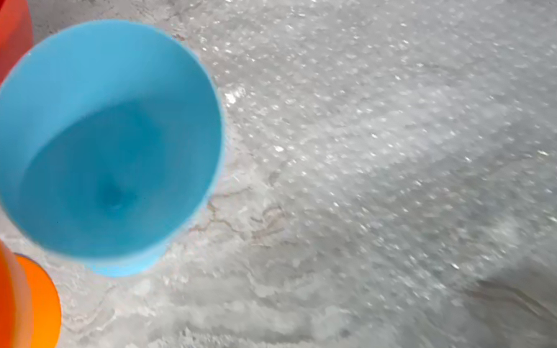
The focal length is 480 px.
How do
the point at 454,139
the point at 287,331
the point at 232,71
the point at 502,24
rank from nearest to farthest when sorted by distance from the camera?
the point at 287,331
the point at 232,71
the point at 454,139
the point at 502,24

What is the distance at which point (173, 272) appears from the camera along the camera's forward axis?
0.311m

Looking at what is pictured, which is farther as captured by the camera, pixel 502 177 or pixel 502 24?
pixel 502 24

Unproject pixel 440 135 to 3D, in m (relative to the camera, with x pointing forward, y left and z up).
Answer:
(0.385, -0.101, 0.026)

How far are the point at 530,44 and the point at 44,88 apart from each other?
0.363 m

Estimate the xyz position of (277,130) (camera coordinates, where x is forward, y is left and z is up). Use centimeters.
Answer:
(35.4, 0.4, 2.9)

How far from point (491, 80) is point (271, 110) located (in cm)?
15.5

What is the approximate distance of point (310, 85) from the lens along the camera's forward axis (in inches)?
14.51

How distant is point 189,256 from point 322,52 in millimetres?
169

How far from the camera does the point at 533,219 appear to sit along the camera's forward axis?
1.269 feet

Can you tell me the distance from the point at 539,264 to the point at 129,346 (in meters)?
0.262

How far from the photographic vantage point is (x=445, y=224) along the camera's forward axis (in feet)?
1.211

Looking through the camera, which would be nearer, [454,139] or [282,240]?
[282,240]

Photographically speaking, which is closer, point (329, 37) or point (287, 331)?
point (287, 331)

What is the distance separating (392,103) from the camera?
38.2cm

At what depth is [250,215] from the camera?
33.5 cm

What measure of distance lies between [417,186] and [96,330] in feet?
0.751

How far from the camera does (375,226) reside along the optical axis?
0.356 m

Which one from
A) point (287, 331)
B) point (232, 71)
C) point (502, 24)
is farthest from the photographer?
point (502, 24)

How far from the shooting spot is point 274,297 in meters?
0.326

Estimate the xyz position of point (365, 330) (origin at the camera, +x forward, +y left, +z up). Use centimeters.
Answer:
(33.8, -4.7, -8.9)

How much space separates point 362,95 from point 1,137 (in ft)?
0.890

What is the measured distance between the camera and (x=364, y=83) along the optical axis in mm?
380
